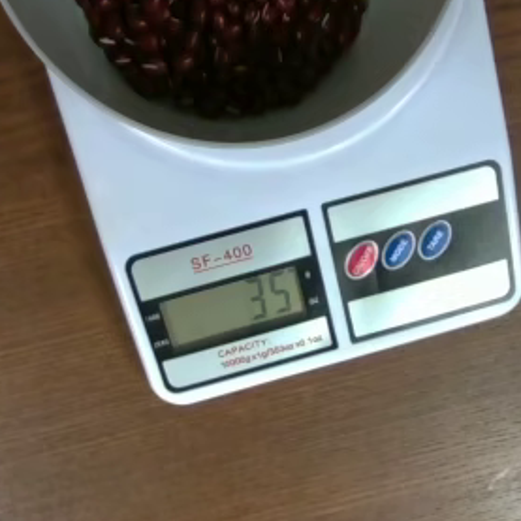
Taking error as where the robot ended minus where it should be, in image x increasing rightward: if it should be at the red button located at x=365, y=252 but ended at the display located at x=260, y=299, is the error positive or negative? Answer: Negative.
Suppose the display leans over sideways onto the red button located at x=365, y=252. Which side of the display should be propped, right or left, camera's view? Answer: Right.
